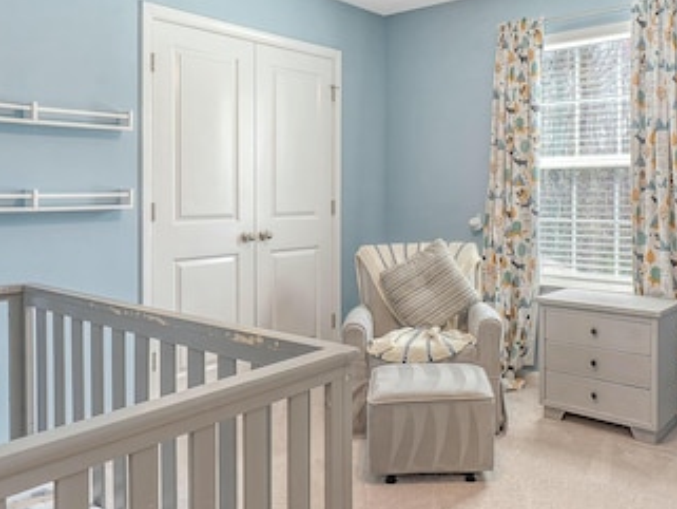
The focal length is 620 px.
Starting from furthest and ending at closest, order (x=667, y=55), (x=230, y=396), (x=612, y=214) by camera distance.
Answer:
(x=612, y=214), (x=667, y=55), (x=230, y=396)

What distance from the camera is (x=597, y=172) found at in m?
3.38

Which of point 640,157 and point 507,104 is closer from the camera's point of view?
point 640,157

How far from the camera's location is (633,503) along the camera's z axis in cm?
227

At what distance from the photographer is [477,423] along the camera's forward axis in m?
2.50

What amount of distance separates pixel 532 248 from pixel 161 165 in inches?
81.5

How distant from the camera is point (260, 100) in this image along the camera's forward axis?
369cm

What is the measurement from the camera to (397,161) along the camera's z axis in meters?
4.37

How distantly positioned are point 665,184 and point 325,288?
2184mm

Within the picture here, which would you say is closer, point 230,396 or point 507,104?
point 230,396

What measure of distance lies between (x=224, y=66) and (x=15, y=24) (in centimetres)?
100

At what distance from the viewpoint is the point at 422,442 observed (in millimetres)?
2542

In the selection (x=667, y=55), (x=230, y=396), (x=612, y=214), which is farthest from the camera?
(x=612, y=214)

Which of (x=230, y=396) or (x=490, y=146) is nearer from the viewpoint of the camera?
(x=230, y=396)

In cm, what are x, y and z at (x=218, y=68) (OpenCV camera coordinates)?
(-63, -101, 347)

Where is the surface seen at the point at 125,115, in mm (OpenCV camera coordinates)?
(-970, -665, 3101)

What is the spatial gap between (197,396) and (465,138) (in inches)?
128

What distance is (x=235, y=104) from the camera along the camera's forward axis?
3.57 meters

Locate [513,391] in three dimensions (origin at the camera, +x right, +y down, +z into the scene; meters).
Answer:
(1.03, 0.80, 3.60)

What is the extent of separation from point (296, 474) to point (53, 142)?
7.57ft

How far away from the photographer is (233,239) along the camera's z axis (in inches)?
143

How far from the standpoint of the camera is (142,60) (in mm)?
3174

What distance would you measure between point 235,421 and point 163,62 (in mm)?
2545
